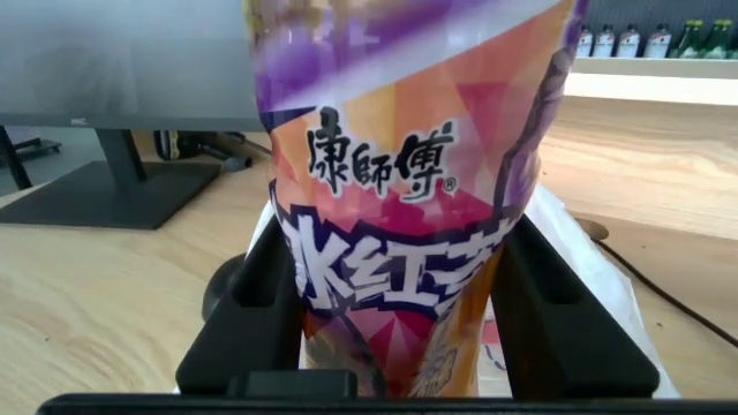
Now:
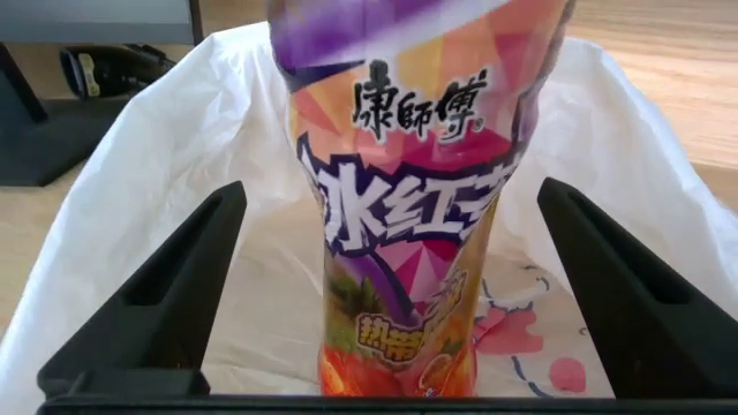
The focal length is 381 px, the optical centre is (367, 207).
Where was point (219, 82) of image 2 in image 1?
hidden
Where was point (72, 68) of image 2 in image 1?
[160, 138]
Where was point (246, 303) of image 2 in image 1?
hidden
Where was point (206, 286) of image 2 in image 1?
on the gripper
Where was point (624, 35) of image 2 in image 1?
[571, 130]
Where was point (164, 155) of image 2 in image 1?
hidden
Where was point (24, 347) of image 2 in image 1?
hidden
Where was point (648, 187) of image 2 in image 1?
[550, 239]
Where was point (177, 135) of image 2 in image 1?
hidden
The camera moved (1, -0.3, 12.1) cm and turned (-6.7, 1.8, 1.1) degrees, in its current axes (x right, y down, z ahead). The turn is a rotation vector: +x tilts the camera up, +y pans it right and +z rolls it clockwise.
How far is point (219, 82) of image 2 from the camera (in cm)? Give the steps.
Same point in image 1: hidden, so can't triangulate
Depth by eye ≈ 16.0 cm
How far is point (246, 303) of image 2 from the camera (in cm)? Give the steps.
Same point in image 1: hidden, so can't triangulate
Depth by eye ≈ 19.2 cm
